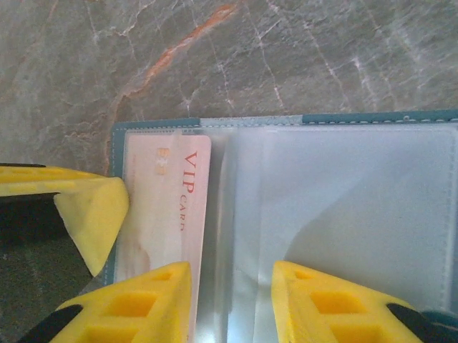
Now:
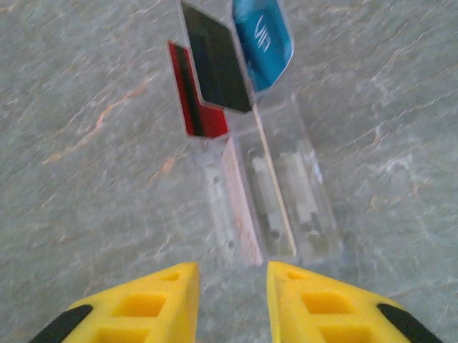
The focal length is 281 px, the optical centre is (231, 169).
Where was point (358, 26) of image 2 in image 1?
out of view
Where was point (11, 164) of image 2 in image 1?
out of view
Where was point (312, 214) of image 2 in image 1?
out of view
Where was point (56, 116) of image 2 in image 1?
out of view
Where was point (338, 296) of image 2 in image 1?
on the gripper
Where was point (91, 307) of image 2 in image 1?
on the gripper
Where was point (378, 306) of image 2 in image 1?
on the gripper
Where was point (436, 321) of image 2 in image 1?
out of view
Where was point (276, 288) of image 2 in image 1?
on the gripper
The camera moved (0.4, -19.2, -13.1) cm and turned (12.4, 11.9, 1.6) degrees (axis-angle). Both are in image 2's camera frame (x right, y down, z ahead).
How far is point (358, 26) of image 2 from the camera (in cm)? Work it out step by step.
Same point in image 1: out of view, so can't triangulate
Depth ≈ 24.6 cm
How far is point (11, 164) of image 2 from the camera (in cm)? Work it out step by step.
Same point in image 1: out of view, so can't triangulate
Depth ≈ 37.3 cm
